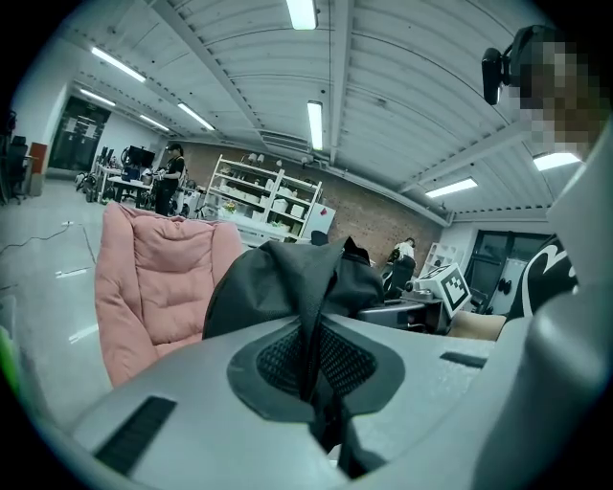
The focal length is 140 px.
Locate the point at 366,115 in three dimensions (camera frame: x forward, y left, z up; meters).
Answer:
(1.749, -0.931, 2.066)

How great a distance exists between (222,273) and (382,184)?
426.3 cm

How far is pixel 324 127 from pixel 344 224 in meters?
2.44

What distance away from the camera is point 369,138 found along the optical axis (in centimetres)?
228.6

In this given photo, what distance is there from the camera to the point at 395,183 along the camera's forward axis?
3.51 meters

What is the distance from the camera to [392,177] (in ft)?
10.80

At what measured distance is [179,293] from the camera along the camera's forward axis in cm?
50.7

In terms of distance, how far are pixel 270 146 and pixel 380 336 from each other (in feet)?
14.94

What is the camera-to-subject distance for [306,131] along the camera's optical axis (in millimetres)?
2825

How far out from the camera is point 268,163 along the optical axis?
11.912 feet

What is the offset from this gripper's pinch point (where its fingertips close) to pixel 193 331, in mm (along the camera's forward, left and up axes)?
(390, 529, -346)

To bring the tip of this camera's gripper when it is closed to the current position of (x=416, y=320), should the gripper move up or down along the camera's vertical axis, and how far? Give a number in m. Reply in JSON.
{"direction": "down", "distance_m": 0.062}

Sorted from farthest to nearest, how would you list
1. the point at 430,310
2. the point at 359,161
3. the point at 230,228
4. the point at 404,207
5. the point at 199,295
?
the point at 404,207, the point at 359,161, the point at 230,228, the point at 199,295, the point at 430,310

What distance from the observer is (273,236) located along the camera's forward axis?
1685 mm

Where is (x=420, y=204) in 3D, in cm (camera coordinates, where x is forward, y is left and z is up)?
(345.5, -320.9, 115.8)

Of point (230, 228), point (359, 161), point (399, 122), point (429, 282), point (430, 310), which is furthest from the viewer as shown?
point (359, 161)

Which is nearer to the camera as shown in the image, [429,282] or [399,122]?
[429,282]

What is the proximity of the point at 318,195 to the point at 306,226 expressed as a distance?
2.846 ft

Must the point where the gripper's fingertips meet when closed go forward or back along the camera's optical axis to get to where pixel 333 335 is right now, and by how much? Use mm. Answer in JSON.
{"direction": "back", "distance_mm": 28}

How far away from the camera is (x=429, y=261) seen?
3.65 meters

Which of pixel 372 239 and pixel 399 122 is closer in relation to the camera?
pixel 399 122

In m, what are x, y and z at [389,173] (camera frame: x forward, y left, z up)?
(3.193, -2.081, 1.819)

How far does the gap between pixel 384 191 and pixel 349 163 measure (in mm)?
1239

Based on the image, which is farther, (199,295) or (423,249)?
(423,249)

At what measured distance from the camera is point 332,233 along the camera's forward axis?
3.96 m

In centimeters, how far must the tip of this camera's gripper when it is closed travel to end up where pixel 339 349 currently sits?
3.7

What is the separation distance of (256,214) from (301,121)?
2399mm
